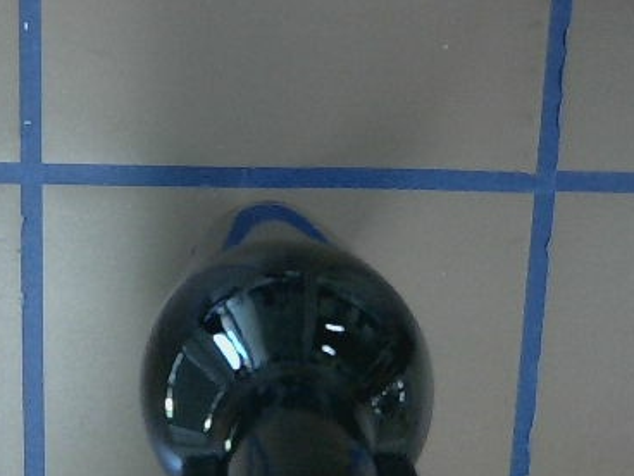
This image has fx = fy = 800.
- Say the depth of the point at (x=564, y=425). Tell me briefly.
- Close to 16.3 inches.
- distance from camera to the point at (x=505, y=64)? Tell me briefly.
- Looks like 14.8 inches.
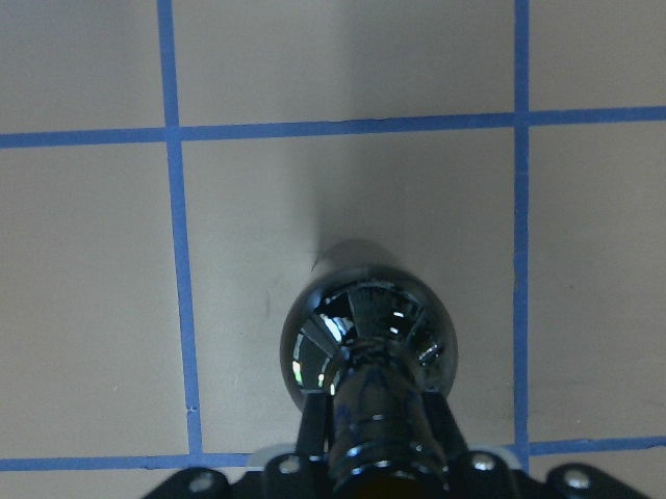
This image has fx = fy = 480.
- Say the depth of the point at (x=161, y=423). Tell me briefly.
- Close to 14.0 inches.
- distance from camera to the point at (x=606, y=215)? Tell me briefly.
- Looks like 13.3 inches.
